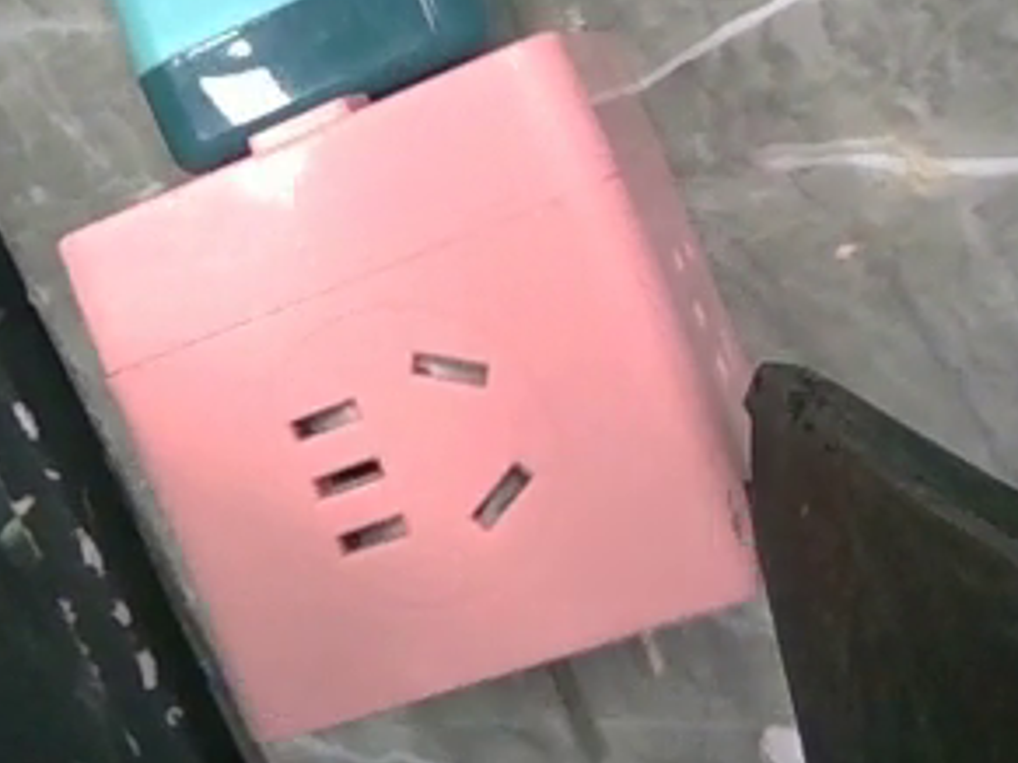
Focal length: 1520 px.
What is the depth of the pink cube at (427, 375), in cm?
15.3
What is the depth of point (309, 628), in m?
0.157
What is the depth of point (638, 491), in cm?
14.8
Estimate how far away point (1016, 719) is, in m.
0.088
